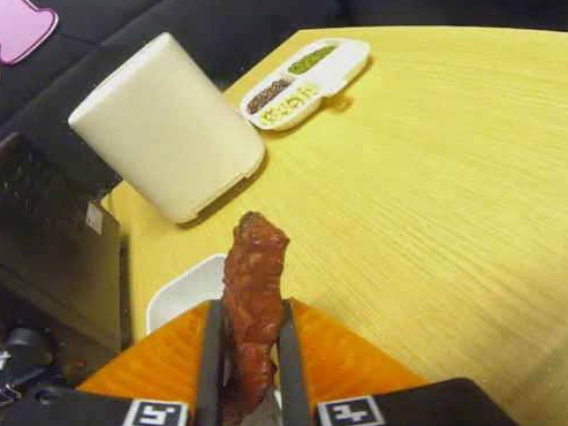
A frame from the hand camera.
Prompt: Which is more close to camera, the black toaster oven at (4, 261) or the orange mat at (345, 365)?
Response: The orange mat.

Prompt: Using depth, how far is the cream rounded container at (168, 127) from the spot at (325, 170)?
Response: 13.5 centimetres.

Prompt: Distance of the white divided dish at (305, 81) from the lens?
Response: 38.7 centimetres.

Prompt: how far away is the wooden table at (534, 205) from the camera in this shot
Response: 16.4 centimetres.

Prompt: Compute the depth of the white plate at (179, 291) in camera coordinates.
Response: 21.6 centimetres.

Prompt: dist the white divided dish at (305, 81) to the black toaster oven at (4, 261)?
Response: 35.0 centimetres.

